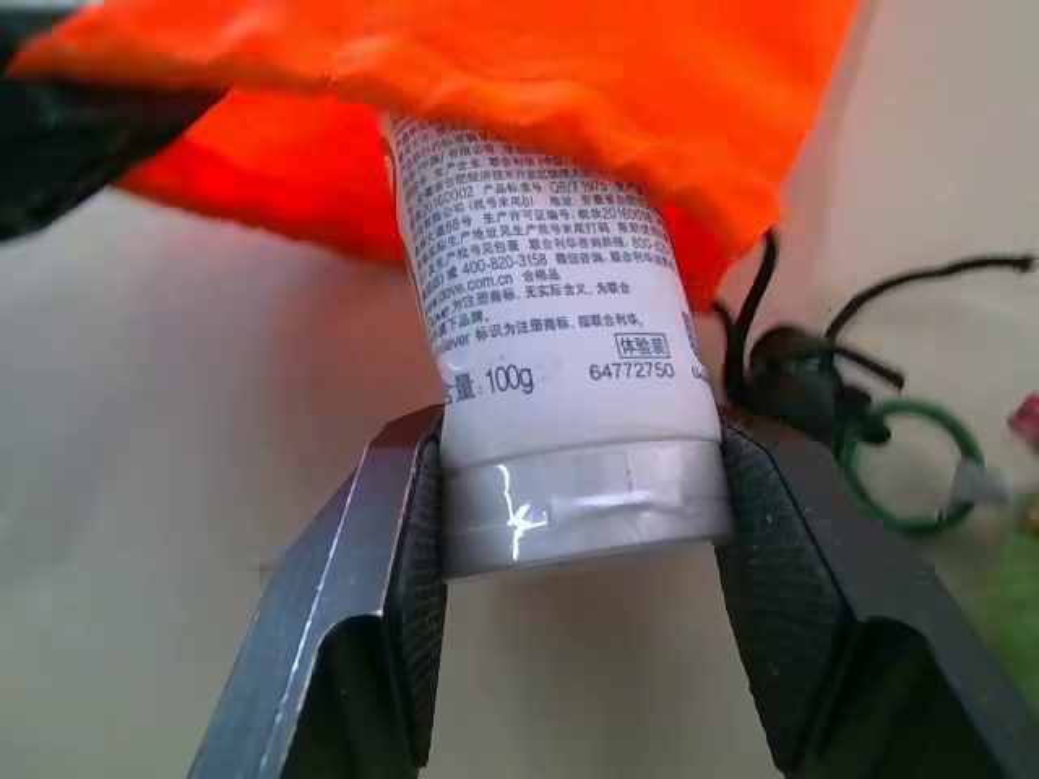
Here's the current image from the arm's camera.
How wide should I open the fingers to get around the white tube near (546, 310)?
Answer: Roughly 3.5 cm.
